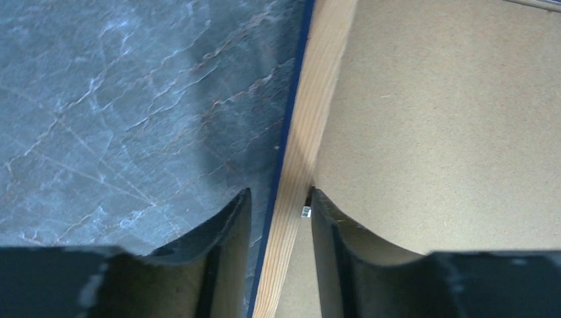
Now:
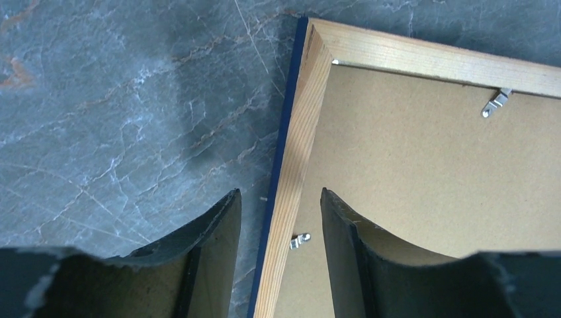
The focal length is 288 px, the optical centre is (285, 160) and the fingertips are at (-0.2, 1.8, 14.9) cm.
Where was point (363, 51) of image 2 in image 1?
out of view
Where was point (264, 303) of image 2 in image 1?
[269, 285]
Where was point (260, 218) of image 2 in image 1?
[271, 174]
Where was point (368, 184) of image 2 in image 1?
[403, 146]
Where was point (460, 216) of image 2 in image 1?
[515, 196]
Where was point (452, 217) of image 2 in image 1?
[506, 197]
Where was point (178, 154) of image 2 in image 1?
[174, 79]
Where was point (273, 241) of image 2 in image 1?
[281, 211]
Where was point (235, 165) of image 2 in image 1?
[245, 100]
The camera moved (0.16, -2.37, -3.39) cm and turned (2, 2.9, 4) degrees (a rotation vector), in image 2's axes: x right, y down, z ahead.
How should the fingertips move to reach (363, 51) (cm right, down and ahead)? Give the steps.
Match in image 1: out of view, so can't triangulate
Depth ~ 13.3 cm
Right of the camera = (x - centre x) * depth / focal length = (363 - 285) * 13.3 / 288 = 3.6 cm
Down from the camera = (y - centre y) * depth / focal length = (51 - 160) * 13.3 / 288 = -5.0 cm
Offset = (right, down, depth) - fingertips = (3.6, -5.0, 13.3) - (-0.2, 1.8, 14.9) = (3.8, -6.8, -1.6) cm
Between the fingers? no
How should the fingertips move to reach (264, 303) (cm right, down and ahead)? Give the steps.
Match in image 1: (269, 285)
Lens distortion: too large to triangulate
Depth ~ 21.2 cm
Right of the camera = (x - centre x) * depth / focal length = (264 - 285) * 21.2 / 288 = -1.5 cm
Down from the camera = (y - centre y) * depth / focal length = (303 - 160) * 21.2 / 288 = 10.5 cm
Offset = (right, down, depth) - fingertips = (-1.5, 10.5, 21.2) - (-0.2, 1.8, 14.9) = (-1.3, 8.7, 6.3) cm
Between the fingers? no
